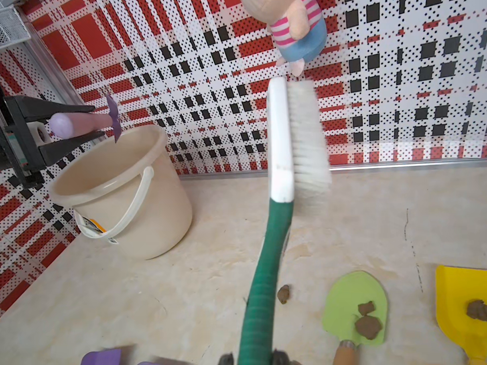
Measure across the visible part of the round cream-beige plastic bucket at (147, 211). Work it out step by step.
Real size ≈ 25.1 cm
Opposite edges: (82, 154), (190, 225)
Size in pixels = √((190 − 82)² + (225 − 154)²) = 129 px
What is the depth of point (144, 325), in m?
0.438
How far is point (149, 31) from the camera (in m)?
0.545
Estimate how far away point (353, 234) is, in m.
0.438
